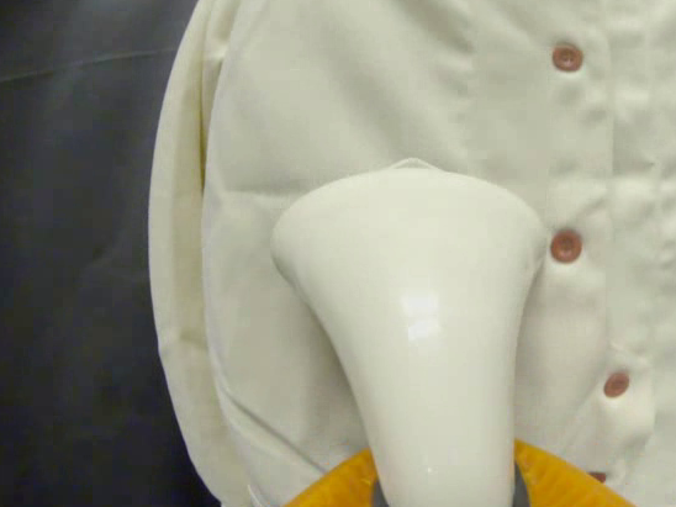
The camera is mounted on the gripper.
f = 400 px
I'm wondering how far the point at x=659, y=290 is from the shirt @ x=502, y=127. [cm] 11.9
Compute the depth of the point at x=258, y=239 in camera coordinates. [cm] 19.8
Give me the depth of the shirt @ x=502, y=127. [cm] 16.1
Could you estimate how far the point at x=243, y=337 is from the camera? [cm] 20.8
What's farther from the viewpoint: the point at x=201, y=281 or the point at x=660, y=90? point at x=201, y=281
